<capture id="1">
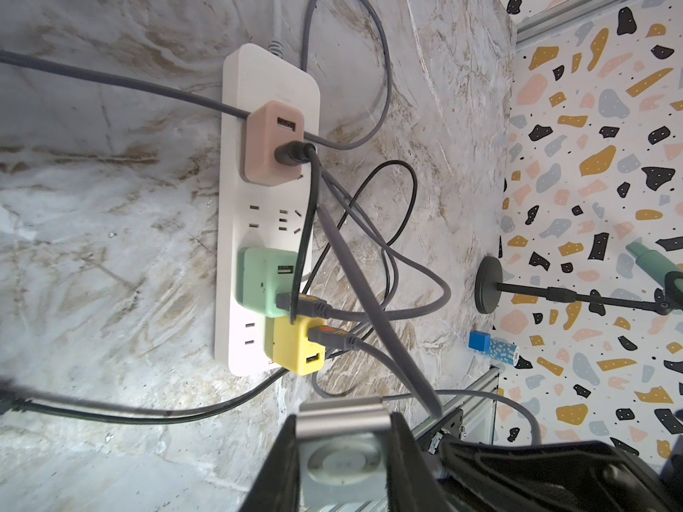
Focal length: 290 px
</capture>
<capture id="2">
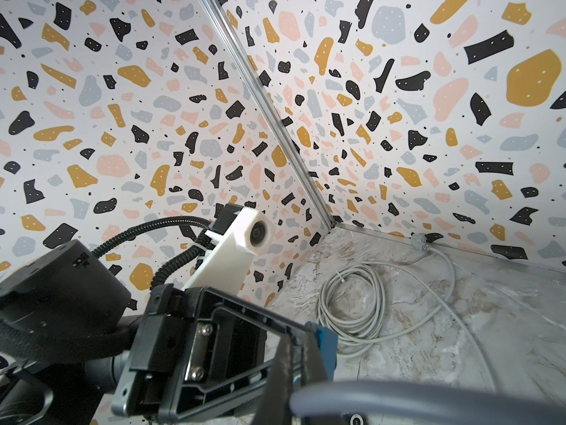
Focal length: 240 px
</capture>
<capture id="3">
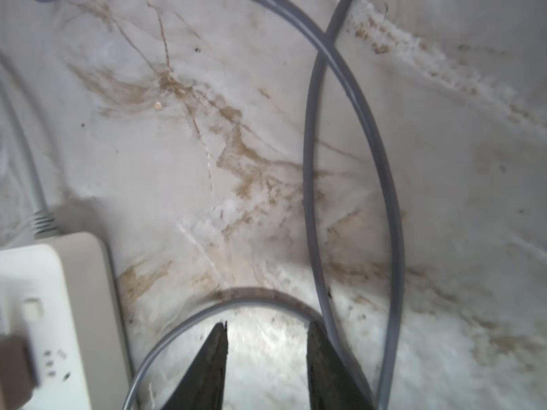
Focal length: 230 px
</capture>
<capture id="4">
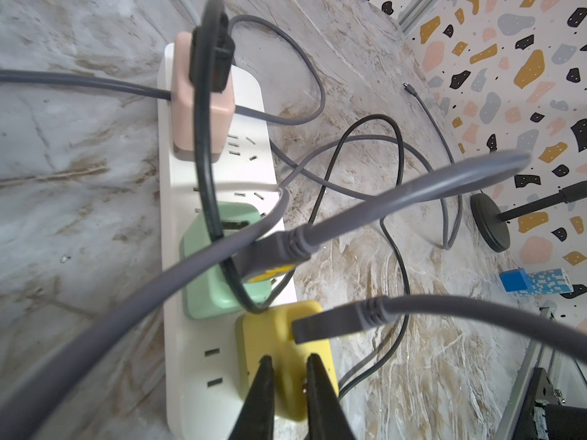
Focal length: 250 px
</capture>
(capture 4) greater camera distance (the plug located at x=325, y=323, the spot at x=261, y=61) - the spot at x=261, y=61
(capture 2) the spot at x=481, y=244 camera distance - 20 in
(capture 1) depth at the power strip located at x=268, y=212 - 9 in
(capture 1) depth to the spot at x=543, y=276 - 26 in
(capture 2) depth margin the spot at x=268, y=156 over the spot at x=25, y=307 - 24 in
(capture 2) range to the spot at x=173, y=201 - 26 in
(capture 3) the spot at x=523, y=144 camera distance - 4 in
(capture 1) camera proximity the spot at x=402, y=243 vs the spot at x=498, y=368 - the spot at x=402, y=243
